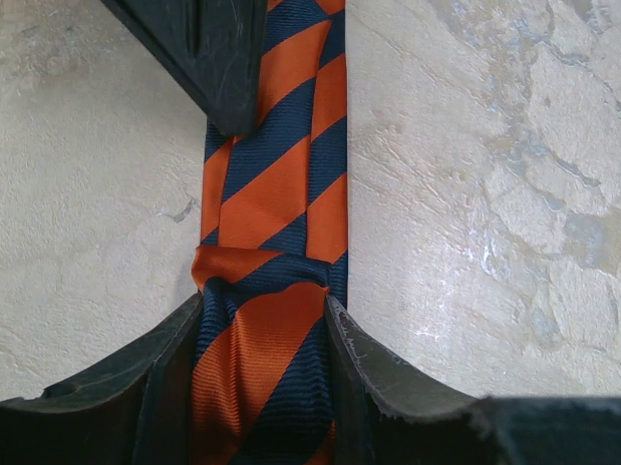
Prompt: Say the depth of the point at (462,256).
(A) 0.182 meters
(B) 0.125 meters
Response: (A) 0.182 meters

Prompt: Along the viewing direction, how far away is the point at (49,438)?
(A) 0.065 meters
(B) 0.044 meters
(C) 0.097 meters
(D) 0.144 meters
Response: (B) 0.044 meters

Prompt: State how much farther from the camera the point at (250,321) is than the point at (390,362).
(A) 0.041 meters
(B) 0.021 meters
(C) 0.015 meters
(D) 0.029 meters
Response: (A) 0.041 meters

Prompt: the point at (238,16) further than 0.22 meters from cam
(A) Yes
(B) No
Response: (B) No

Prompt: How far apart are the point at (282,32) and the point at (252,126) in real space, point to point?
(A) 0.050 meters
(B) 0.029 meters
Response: (A) 0.050 meters

